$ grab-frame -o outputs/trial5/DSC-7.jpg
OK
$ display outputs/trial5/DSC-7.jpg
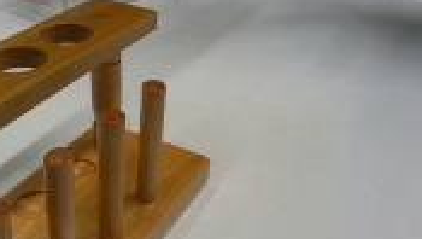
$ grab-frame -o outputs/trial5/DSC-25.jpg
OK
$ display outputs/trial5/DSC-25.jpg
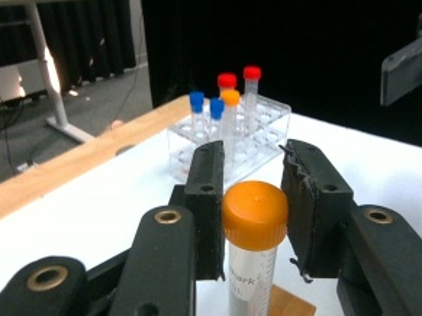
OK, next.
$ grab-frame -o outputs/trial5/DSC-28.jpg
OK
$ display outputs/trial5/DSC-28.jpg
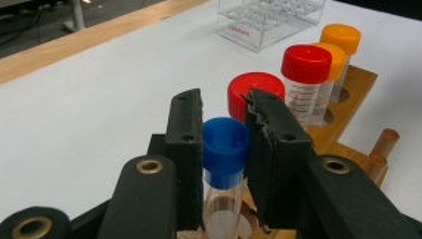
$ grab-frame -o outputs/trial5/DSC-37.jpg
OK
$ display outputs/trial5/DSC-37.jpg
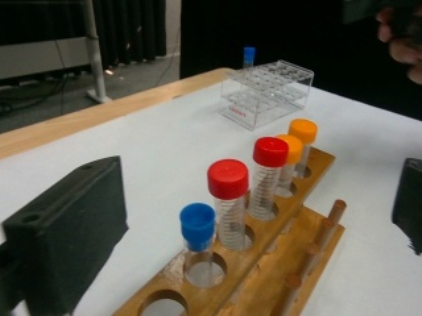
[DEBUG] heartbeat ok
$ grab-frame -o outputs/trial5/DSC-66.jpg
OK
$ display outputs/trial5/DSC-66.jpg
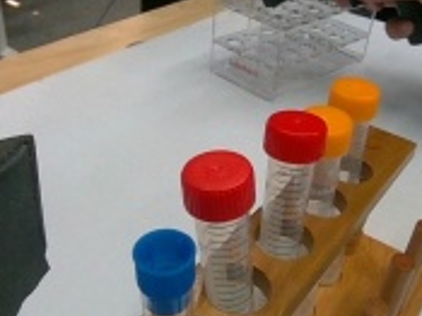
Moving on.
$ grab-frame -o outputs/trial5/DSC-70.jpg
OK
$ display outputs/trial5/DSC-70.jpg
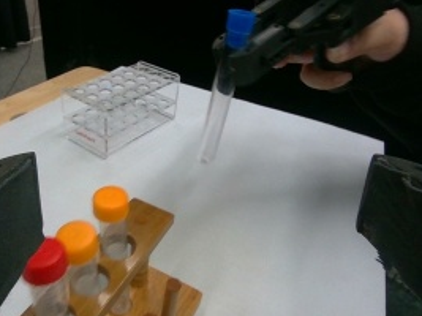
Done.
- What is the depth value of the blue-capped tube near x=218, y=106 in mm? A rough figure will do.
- It's 243 mm away.
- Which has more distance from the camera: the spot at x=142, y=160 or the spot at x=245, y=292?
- The spot at x=142, y=160.
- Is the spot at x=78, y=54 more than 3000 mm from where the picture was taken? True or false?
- False
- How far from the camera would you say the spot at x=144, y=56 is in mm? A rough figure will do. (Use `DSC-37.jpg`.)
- 2595 mm, roughly.
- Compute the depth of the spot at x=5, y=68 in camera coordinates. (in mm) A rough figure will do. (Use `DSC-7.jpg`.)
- The camera is 194 mm from the spot at x=5, y=68.
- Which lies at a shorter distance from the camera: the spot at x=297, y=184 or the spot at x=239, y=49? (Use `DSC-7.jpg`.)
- Should be the spot at x=297, y=184.
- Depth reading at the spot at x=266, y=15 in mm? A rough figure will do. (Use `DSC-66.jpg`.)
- It's 441 mm away.
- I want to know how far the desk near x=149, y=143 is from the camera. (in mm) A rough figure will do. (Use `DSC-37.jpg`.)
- Roughly 404 mm.
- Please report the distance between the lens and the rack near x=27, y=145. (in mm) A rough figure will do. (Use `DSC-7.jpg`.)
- Approximately 284 mm.
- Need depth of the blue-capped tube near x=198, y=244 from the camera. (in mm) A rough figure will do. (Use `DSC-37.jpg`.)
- The camera is 131 mm from the blue-capped tube near x=198, y=244.
